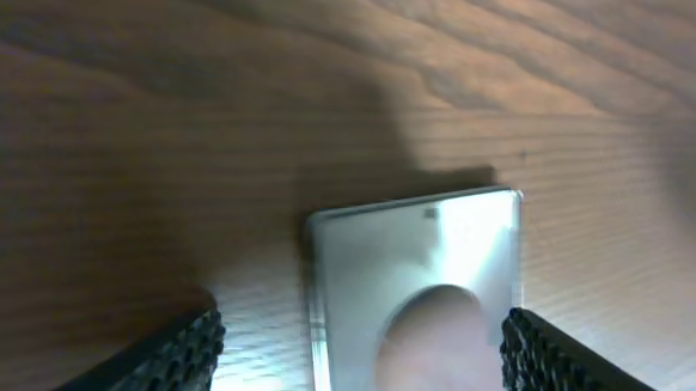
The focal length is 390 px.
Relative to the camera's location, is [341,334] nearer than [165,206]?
No

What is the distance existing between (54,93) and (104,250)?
34 mm

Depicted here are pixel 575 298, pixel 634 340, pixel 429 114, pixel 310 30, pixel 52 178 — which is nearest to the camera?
pixel 52 178

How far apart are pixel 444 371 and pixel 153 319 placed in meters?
0.095

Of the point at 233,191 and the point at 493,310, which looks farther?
the point at 493,310

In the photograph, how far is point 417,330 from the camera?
0.414ft

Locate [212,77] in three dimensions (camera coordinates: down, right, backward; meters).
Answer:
(-0.028, -0.032, -0.094)

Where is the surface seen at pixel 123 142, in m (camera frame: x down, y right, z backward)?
(-0.012, -0.049, -0.086)

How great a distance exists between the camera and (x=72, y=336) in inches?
3.35

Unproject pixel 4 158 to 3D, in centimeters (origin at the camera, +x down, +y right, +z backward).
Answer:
(-0.7, -6.7, -7.7)

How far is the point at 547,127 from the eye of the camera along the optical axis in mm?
154

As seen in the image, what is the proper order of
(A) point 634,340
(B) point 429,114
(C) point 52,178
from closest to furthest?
(C) point 52,178 < (B) point 429,114 < (A) point 634,340

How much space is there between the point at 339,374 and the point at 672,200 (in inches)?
8.60

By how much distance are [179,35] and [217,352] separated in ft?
0.256

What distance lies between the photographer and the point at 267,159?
0.102m

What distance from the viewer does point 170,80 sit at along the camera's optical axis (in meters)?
0.089

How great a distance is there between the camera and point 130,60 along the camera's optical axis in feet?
0.280

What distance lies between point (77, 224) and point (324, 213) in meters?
0.057

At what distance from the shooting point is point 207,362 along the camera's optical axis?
3.80 inches

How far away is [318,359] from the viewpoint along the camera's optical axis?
11.3cm

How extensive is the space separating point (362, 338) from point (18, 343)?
0.081m

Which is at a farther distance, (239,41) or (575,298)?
(575,298)

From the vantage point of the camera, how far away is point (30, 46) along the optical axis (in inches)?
3.05
